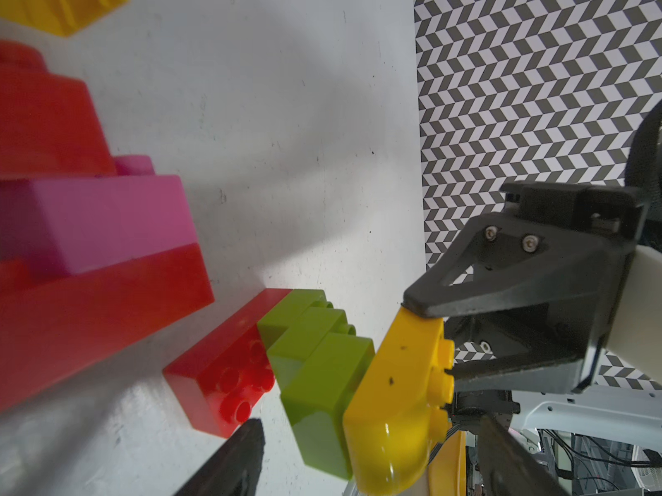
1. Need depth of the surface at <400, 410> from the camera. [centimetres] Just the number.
7.0
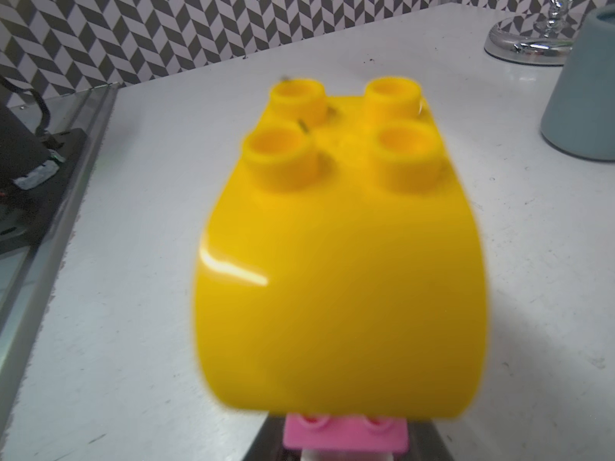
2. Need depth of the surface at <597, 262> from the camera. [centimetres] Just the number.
12.3
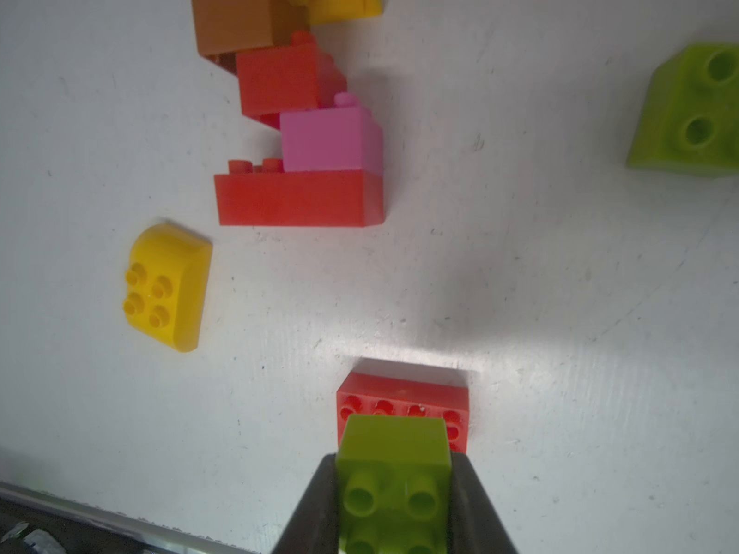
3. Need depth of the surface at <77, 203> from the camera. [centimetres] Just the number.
18.3
